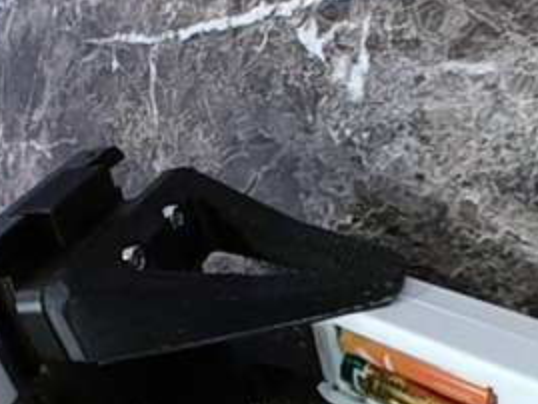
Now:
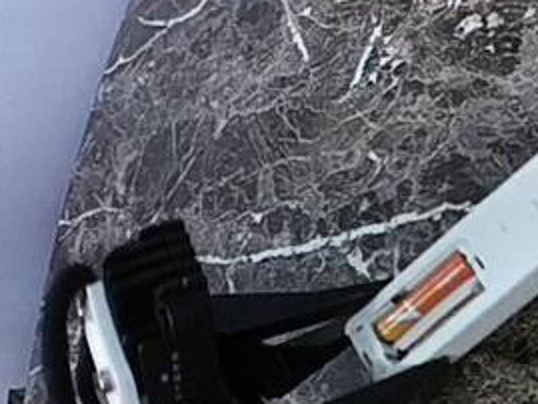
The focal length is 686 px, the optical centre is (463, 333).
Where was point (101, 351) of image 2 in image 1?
moved
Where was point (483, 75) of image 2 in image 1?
out of view
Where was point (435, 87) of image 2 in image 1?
out of view
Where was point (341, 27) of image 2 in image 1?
out of view
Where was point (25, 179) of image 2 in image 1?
out of view
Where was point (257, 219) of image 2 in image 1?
out of view
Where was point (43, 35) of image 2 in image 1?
out of view
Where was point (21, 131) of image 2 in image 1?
out of view
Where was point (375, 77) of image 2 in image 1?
out of view
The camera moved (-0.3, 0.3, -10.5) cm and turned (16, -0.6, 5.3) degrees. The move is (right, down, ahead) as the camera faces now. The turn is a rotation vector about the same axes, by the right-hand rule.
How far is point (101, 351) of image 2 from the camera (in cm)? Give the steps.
Match in image 1: it moved, so can't triangulate
Depth ≈ 16.1 cm
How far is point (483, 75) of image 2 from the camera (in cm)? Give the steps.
Match in image 1: out of view, so can't triangulate
Depth ≈ 30.5 cm
